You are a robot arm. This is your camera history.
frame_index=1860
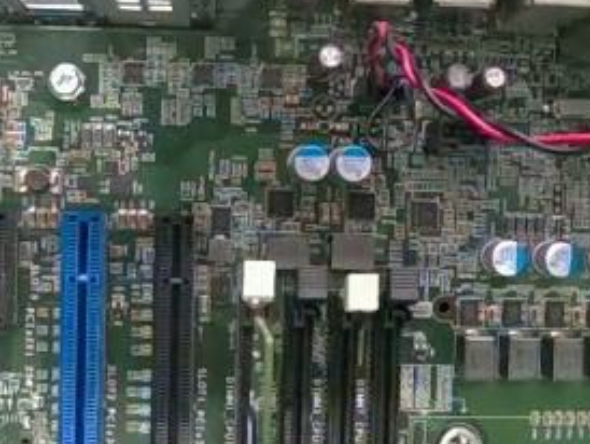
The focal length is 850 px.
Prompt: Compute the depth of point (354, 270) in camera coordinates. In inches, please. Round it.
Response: ~7 in

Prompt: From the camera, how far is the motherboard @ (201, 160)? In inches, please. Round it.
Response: ~8 in

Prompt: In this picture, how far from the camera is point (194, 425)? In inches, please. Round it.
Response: ~8 in

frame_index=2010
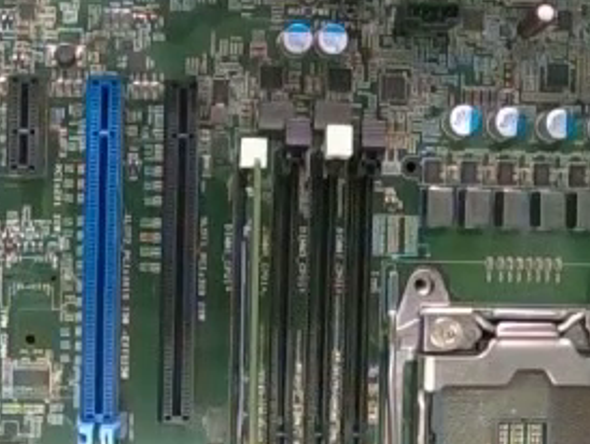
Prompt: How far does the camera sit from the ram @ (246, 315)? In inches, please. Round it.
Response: ~9 in

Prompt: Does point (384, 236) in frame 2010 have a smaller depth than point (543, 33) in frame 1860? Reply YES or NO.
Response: NO

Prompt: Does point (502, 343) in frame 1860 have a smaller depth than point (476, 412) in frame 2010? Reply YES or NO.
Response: YES

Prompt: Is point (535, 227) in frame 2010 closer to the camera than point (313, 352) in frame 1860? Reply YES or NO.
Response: NO

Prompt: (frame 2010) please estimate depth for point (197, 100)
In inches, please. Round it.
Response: ~9 in

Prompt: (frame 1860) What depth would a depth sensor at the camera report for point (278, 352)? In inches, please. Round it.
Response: ~8 in

